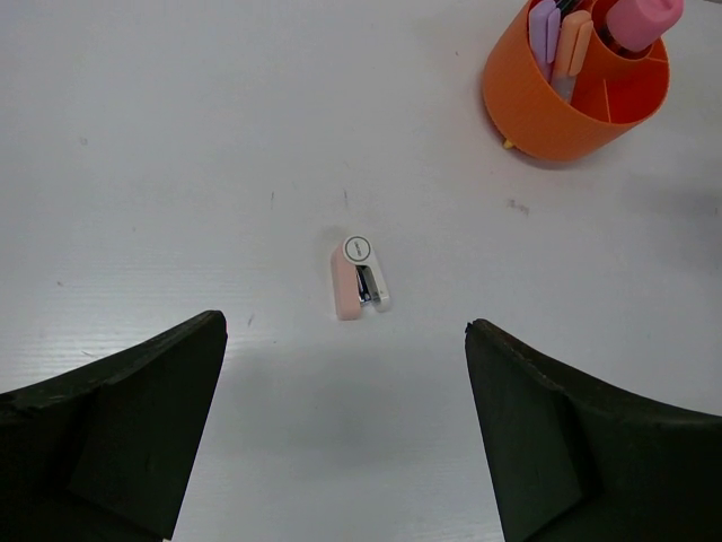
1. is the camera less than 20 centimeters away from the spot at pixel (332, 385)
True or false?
false
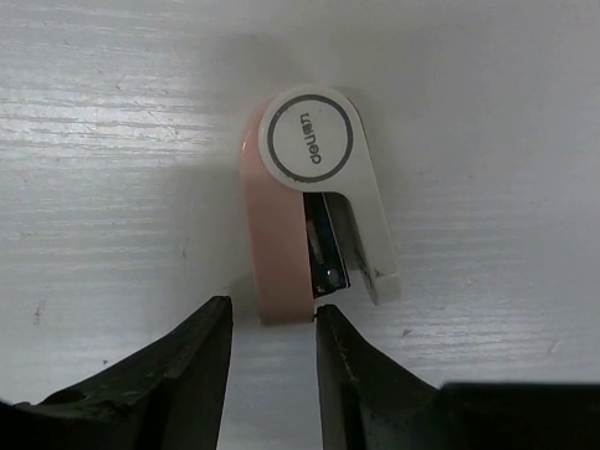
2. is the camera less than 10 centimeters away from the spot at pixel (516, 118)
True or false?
false
